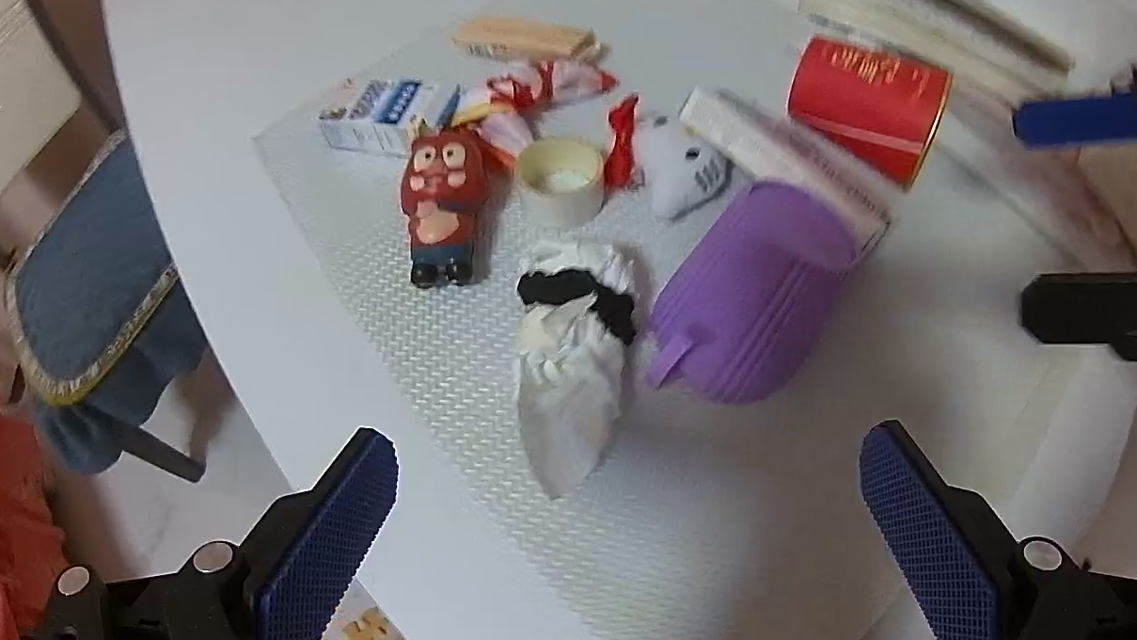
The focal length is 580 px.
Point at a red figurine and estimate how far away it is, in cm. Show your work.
Location: (443, 188)
Edges: (405, 212), (484, 203)
Size in pixels = √((484 − 405)² + (212 − 203)²) = 80 px
True size ≈ 3.6 cm
Depth = focal length × true size / size in pixels = 580 × 3.6 / 80 = 26.1 cm
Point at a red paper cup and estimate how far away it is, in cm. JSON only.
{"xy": [876, 103], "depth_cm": 26.3}
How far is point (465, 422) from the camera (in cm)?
22.7
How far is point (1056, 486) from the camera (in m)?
0.209
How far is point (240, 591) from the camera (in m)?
0.061
